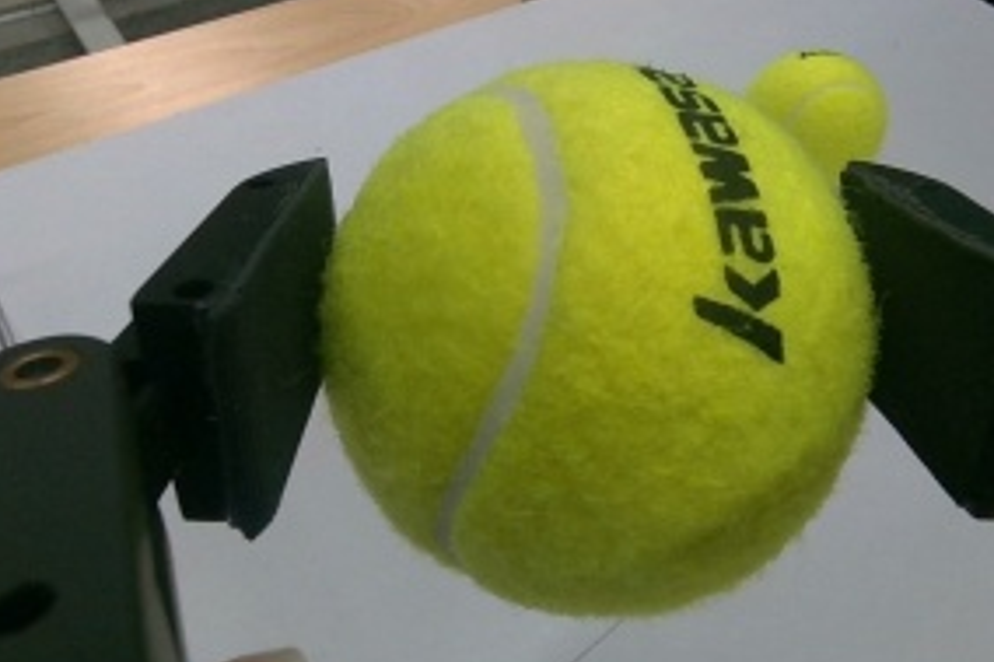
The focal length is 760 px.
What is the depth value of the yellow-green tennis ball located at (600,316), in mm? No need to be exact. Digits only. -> 60
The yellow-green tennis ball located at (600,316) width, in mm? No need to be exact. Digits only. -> 55
